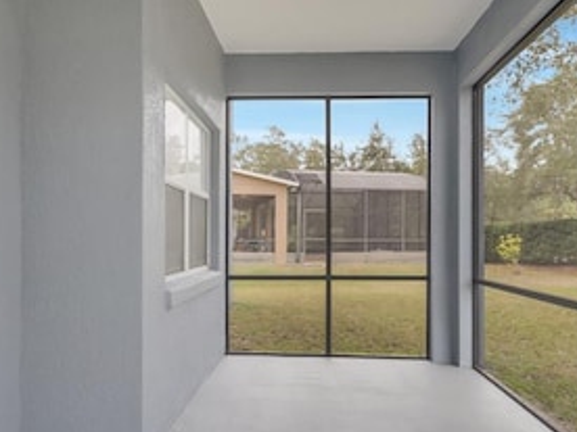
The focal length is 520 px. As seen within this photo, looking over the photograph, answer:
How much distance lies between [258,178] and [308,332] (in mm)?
1672

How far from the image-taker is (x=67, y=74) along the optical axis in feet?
8.83

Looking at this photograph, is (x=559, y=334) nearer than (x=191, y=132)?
Yes

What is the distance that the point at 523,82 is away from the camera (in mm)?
3857

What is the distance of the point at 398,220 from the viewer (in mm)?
5164

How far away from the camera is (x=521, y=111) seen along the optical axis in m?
3.90

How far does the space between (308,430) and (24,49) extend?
2636mm

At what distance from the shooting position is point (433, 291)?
483cm

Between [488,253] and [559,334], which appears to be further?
[488,253]

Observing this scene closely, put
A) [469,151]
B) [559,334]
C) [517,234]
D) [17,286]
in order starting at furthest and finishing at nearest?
1. [469,151]
2. [517,234]
3. [559,334]
4. [17,286]

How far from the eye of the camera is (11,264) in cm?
258

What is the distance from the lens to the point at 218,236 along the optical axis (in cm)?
495

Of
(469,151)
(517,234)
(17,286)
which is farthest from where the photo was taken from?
(469,151)

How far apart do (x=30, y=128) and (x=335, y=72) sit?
120 inches

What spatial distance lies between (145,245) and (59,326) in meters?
0.59

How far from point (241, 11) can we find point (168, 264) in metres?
2.05

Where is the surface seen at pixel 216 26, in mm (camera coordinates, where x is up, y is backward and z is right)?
(1589, -4400, -595)

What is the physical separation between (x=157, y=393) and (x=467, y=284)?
9.77ft

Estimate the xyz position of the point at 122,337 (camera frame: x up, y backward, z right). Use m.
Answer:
(-0.62, -2.63, -0.84)

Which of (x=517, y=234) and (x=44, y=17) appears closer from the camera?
(x=44, y=17)

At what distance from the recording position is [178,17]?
11.1 ft

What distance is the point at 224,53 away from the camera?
5017 mm

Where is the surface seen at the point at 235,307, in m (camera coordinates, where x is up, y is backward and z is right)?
(-0.93, -5.19, -0.52)
